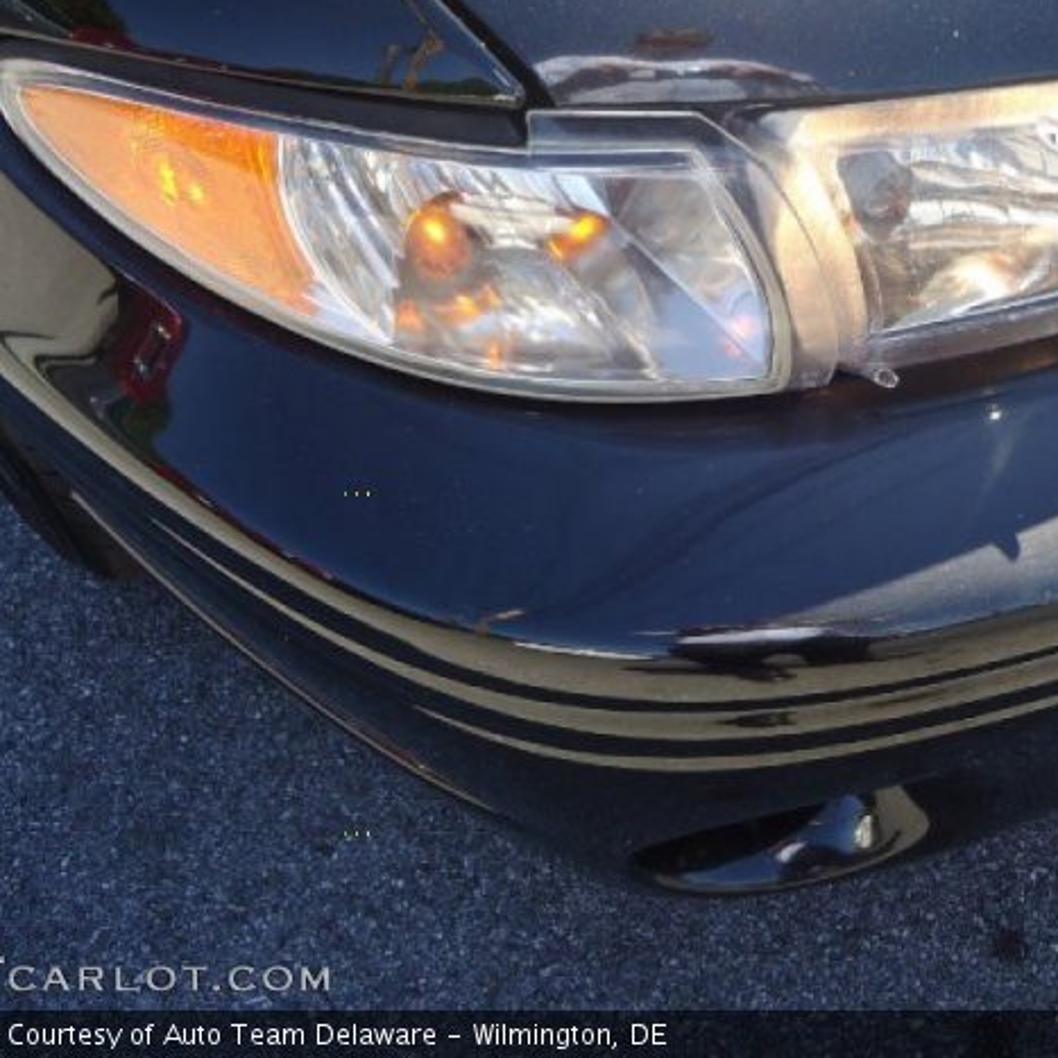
Q: I want to know how far the car headlight assembly at (751, 216) is from the amber turn signal lens at (182, 182). Use cm. Roughly is fine.
A: 26
